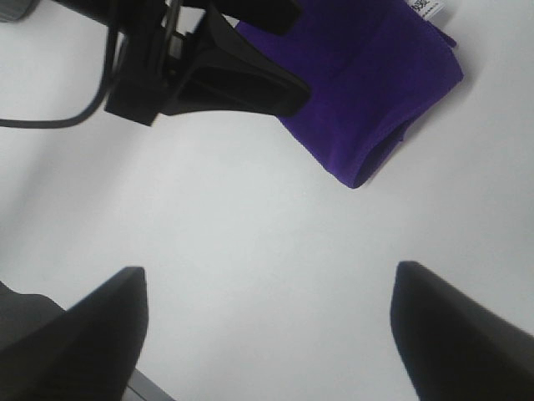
[request] Which way must you shift to be aligned with the tag: left or right?
[reply] right
[request] vertical distance from gripper axis to the tag (tool frame)?
[reply] up by 8.2 centimeters
[request] How far away from the viewer does the tag sit?
[reply] about 33.6 centimeters
